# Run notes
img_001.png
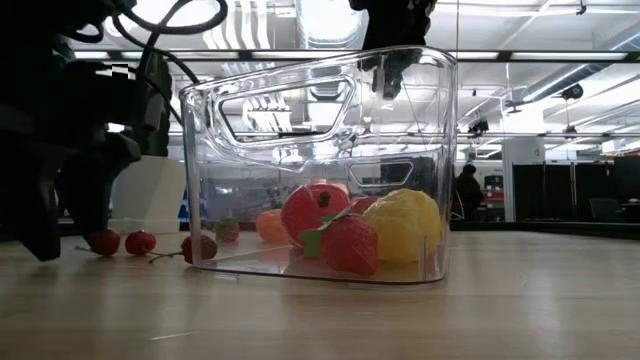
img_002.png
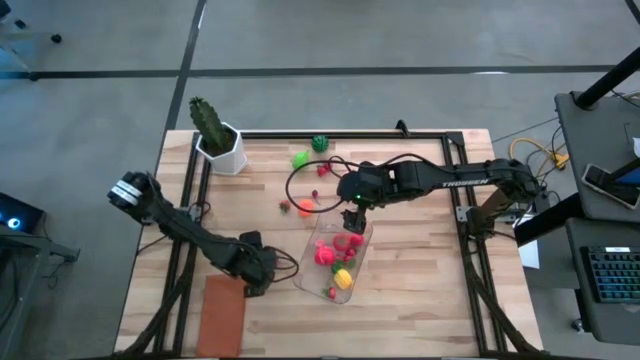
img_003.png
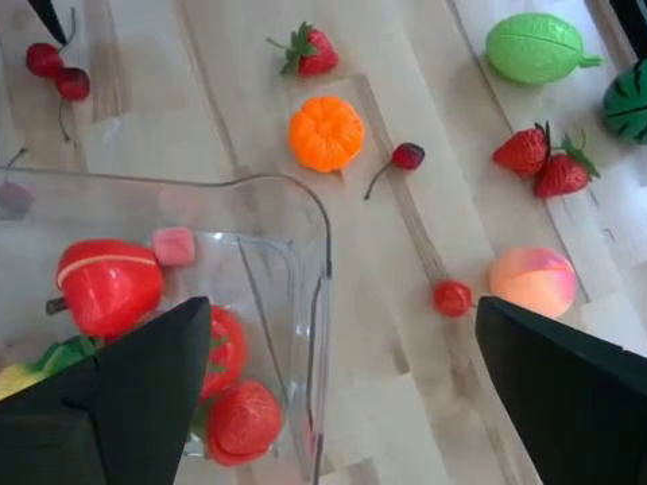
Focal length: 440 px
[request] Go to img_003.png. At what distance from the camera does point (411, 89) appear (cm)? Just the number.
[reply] 34.7
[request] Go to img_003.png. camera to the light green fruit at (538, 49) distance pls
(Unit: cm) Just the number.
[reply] 31.6
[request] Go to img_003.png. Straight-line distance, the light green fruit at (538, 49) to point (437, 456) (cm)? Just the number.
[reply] 29.3
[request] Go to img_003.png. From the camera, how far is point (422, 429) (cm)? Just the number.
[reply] 29.8
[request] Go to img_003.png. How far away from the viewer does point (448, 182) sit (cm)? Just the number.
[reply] 33.4
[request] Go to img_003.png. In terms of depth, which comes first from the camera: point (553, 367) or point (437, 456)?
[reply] point (553, 367)
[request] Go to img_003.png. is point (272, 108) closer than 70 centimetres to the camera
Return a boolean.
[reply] true
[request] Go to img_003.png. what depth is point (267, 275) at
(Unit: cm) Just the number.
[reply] 30.9
